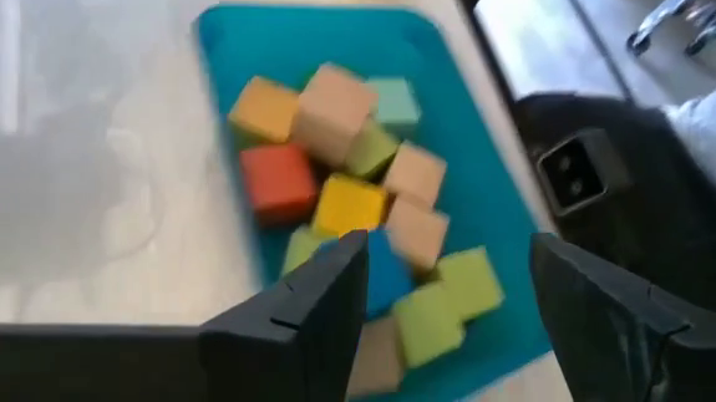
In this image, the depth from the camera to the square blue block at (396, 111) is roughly twenty-four centimetres.
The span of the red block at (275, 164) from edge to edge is three centimetres.
